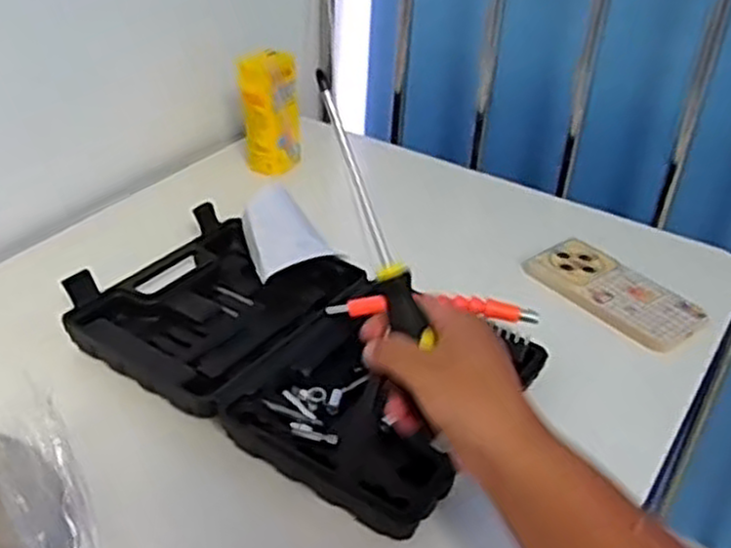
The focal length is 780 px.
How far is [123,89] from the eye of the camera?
3.118ft

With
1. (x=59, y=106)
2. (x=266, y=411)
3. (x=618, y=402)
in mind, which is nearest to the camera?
(x=266, y=411)

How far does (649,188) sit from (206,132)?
0.561m

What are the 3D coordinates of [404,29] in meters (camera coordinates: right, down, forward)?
(0.053, -0.331, 1.051)

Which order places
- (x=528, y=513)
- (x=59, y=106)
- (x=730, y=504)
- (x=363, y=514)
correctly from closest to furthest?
(x=528, y=513), (x=363, y=514), (x=59, y=106), (x=730, y=504)

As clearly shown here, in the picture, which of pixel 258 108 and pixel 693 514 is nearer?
pixel 258 108

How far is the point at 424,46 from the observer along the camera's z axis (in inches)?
41.78

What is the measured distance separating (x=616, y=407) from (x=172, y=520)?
19.20 inches

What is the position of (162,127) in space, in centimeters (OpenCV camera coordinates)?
(-25.5, -18.5, 97.1)

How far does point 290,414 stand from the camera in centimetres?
56.6

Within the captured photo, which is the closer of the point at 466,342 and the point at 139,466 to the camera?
the point at 466,342

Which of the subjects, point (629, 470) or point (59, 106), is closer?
point (629, 470)

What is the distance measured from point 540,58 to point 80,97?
584mm

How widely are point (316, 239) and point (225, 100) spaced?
0.349 m

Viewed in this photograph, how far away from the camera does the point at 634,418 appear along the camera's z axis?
80.0cm

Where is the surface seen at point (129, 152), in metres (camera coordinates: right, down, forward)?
(-0.296, -0.152, 0.968)

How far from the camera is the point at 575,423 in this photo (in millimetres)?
833

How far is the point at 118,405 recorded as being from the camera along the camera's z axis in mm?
588

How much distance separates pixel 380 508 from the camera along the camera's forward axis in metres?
0.496

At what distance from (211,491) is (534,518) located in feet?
0.777

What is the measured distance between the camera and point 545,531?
1.278ft

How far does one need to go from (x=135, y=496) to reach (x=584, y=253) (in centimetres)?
47.9

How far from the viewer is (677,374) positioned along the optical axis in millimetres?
758
